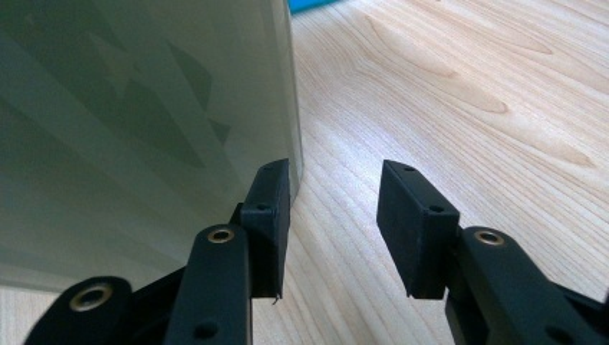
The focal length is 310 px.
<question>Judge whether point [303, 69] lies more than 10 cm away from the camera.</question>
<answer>Yes</answer>
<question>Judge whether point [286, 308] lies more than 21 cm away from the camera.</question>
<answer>No</answer>
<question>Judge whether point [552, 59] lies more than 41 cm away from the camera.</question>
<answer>No</answer>
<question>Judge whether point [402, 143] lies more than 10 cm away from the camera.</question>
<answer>Yes</answer>
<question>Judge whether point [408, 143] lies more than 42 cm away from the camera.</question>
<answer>No</answer>
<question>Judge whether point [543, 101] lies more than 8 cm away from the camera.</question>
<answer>Yes</answer>
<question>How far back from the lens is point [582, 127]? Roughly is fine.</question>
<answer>Around 18 cm</answer>
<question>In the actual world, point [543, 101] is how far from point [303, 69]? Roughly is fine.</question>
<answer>Around 16 cm</answer>
